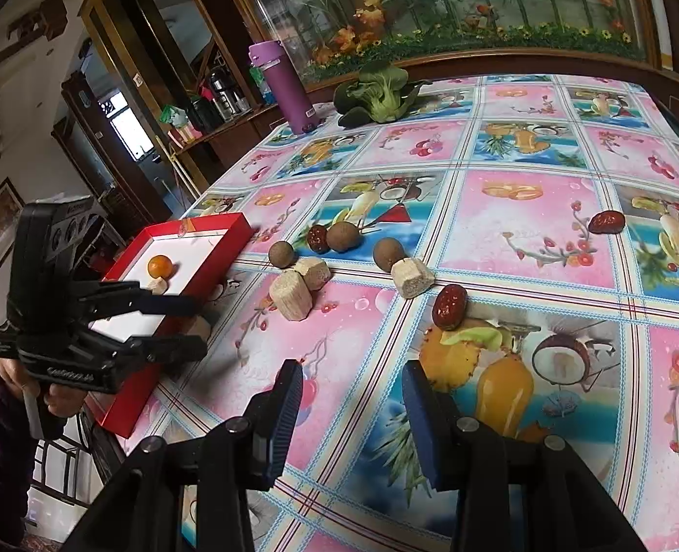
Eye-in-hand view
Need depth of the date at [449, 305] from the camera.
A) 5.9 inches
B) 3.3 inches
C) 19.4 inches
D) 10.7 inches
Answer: A)
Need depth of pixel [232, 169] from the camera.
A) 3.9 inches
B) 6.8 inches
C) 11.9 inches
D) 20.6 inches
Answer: D)
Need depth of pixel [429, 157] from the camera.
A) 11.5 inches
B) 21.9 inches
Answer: A)
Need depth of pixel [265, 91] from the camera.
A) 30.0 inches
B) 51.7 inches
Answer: B)
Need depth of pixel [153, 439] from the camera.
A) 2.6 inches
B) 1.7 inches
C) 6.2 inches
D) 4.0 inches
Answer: A)
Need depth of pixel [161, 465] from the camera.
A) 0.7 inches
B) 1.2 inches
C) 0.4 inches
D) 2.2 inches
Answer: D)
